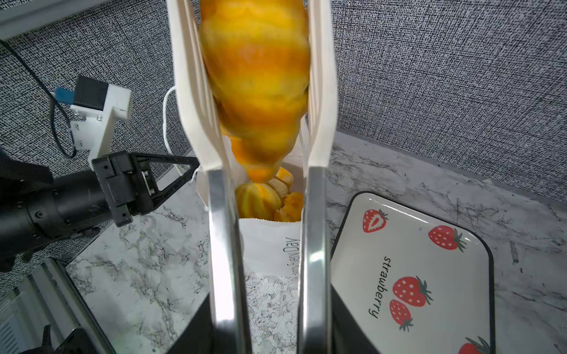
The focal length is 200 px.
**Question:** How far back from the lens is pixel 483,42? Answer in inches.
**Answer:** 14.4 inches

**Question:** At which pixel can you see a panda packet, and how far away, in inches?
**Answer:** I can't spot any panda packet.

**Question:** Tell me the distance from the viewpoint to pixel 433,257. Answer in inches.
**Answer:** 15.6 inches

**Question:** depth of the strawberry tray
Answer in inches.
**Answer:** 16.9 inches

